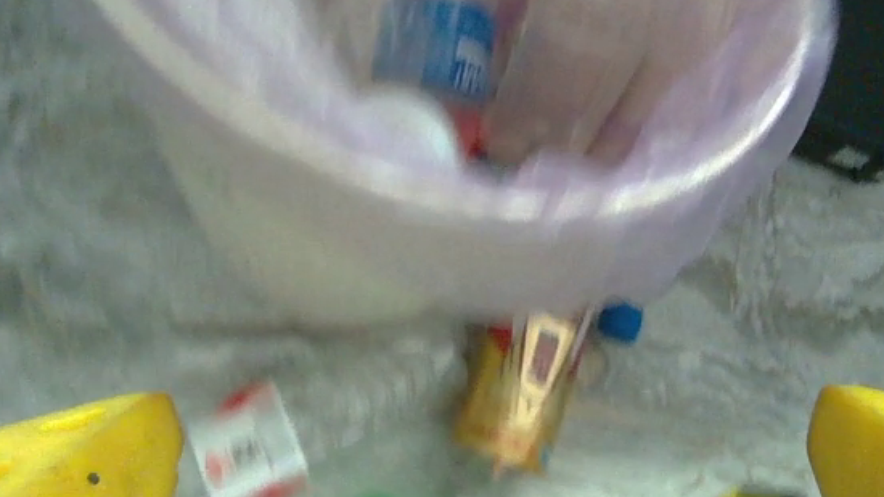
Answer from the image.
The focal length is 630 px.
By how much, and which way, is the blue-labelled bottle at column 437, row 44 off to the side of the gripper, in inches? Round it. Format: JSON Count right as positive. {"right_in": -1}
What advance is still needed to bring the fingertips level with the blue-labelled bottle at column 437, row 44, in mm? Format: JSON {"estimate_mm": 241}
